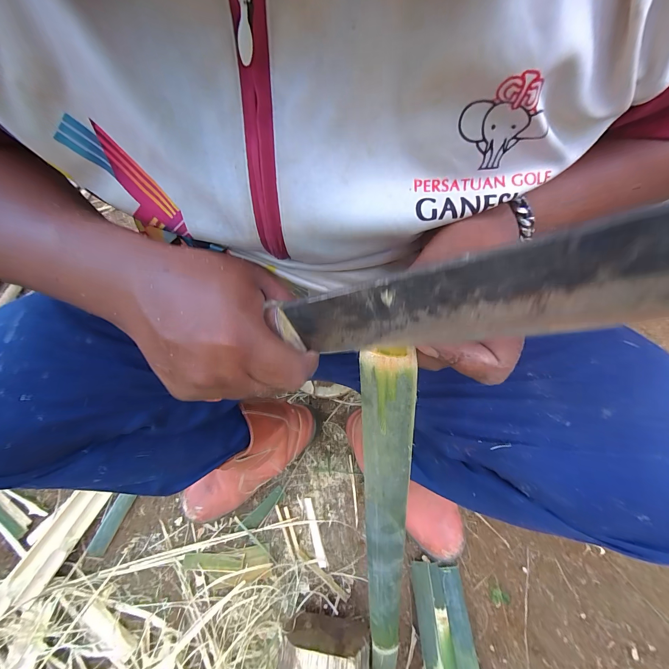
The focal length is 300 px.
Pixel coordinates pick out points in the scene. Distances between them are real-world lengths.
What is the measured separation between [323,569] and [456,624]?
236 mm

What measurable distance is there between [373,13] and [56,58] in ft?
0.451

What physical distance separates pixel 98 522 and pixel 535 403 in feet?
2.547

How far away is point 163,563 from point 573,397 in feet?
2.332

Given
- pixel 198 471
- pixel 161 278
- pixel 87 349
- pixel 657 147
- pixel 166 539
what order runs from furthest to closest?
pixel 166 539, pixel 198 471, pixel 87 349, pixel 657 147, pixel 161 278

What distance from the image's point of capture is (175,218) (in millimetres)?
176

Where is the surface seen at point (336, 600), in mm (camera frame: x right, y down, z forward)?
(4, 479, 539)

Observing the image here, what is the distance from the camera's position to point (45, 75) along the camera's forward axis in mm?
135

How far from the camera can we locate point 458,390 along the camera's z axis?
0.915ft

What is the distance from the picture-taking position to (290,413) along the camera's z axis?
533 millimetres

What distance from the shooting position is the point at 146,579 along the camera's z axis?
0.562 m

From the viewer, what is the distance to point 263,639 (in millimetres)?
522

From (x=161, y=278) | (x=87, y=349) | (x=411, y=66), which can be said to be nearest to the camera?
(x=411, y=66)

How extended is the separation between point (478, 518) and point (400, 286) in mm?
626

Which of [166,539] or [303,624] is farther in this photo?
[166,539]

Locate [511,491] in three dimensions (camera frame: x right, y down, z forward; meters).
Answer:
(0.162, 0.144, 0.274)

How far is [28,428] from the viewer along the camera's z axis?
10.12 inches

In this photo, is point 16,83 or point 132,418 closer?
point 16,83

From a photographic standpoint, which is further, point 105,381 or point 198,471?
point 198,471

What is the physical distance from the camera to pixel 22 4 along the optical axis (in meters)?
0.118

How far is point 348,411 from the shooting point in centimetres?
65.5

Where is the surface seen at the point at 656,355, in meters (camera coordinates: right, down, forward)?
(0.248, 0.016, 0.231)

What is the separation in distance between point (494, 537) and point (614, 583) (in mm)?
230
